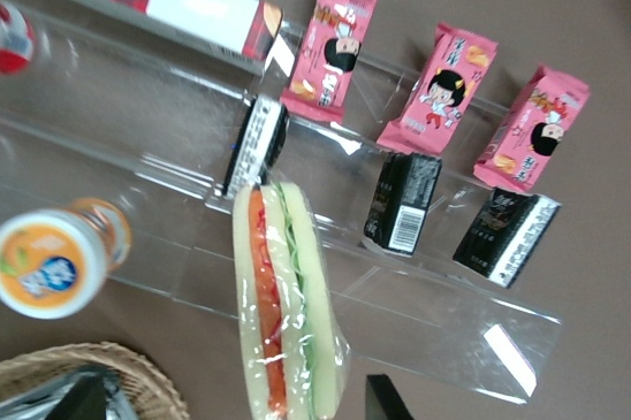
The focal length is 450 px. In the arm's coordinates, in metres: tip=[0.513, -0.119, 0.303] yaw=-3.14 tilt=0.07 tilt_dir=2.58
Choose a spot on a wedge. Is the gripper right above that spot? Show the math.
Wedge: at (288, 313)
Where the gripper would land: (241, 288)
Error right in the picture ≈ 0.027 m
Error up in the picture ≈ -0.010 m
Picture right, in the arm's axes = (cos(yaw), sin(yaw)) = (cos(-3.14), sin(-3.14)) = (-1.000, -0.002)
Picture up, in the arm's axes = (-sin(yaw), cos(yaw)) = (0.002, -1.000)
Move = error right × picture right + error up × picture up = 0.027 × (-1.000, -0.002) + (-0.010) × (0.002, -1.000) = (-0.027, 0.010) m
Goal = tip + move = (0.513, -0.119) + (-0.027, 0.010) = (0.486, -0.109) m
Distance to move = √((-0.027)² + 0.010²) = 0.029 m
Lined up (within 0.02 m)? 0.029 ≥ 0.02, so no
